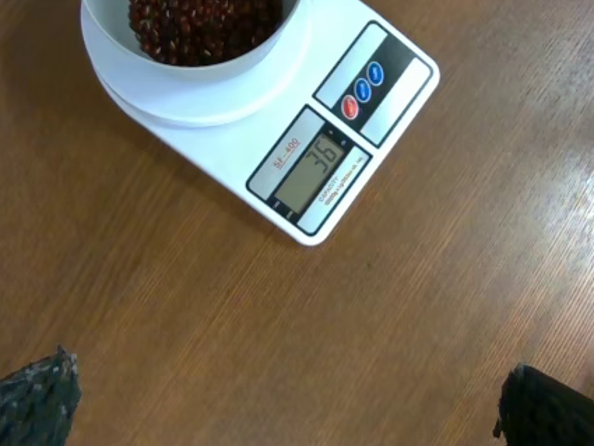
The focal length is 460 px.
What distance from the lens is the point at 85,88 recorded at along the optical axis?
12.39 inches

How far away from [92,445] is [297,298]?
0.162m

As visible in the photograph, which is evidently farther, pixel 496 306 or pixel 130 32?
pixel 496 306

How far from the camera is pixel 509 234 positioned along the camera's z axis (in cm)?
31.4

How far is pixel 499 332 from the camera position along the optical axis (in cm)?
30.7

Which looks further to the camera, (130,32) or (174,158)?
(174,158)

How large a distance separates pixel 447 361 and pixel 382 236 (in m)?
0.094

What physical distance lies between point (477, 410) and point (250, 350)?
156 mm

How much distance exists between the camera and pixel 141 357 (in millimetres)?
297

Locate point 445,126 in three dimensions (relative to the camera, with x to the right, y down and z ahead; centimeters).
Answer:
(10.4, -6.8, 32.0)

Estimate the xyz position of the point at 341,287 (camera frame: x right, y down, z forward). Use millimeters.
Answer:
(30, 43, 306)

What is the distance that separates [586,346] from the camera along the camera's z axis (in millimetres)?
308

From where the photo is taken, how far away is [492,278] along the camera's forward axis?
310 millimetres

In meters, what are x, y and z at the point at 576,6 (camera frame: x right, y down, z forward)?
(0.206, -0.160, 0.333)

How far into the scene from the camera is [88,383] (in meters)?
0.294

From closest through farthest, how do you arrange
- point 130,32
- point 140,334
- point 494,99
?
1. point 130,32
2. point 140,334
3. point 494,99

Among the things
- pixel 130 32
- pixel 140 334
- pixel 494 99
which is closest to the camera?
pixel 130 32

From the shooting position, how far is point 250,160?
0.289m

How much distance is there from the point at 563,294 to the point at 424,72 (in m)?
0.181

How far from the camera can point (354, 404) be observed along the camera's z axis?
298 mm

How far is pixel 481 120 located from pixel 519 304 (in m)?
0.130

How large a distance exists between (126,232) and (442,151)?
224 millimetres
